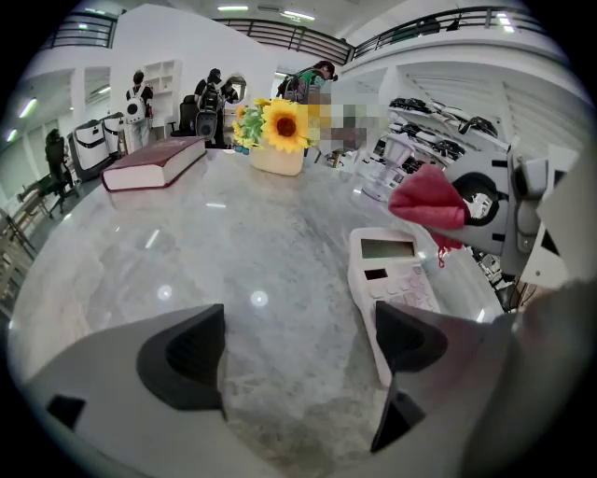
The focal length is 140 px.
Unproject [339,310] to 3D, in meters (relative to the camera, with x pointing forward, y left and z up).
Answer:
(0.121, -0.035, -0.068)

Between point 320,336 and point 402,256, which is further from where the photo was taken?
point 402,256

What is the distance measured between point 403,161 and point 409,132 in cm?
206.4

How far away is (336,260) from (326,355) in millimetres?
101

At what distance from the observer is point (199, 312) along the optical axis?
75 millimetres

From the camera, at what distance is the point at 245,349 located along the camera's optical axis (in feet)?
0.266

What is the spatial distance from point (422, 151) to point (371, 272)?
7.420 ft

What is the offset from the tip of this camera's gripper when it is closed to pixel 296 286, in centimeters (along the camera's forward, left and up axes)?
(1.9, 1.4, 0.7)

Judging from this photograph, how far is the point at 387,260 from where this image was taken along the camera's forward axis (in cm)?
14.1

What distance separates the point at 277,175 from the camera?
29.9cm

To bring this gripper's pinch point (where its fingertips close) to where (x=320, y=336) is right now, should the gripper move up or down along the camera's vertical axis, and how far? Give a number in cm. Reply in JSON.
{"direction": "down", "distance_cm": 2.8}

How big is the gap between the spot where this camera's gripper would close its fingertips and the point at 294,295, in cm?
1.9

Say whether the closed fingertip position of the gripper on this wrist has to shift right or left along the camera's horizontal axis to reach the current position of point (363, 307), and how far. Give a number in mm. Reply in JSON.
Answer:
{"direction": "right", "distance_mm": 46}

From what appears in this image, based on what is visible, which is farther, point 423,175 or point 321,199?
point 321,199

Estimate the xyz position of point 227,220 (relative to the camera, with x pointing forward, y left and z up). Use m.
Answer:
(0.165, 0.094, 0.021)

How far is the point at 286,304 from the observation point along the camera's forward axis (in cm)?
11.4

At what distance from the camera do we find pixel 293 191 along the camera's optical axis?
0.859 ft

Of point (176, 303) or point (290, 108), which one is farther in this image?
point (290, 108)

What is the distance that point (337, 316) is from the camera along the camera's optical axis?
4.60 inches

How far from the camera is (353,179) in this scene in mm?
442

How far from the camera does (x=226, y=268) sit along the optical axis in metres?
0.122

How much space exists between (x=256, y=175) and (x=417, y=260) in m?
0.324

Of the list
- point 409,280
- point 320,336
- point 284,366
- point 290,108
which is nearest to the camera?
point 284,366

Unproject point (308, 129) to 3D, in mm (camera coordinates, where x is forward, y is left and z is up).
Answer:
(227, -11, 203)

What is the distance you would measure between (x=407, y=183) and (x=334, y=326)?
6.27 inches

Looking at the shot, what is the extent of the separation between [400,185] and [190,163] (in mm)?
393

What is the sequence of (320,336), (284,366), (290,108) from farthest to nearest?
1. (290,108)
2. (320,336)
3. (284,366)
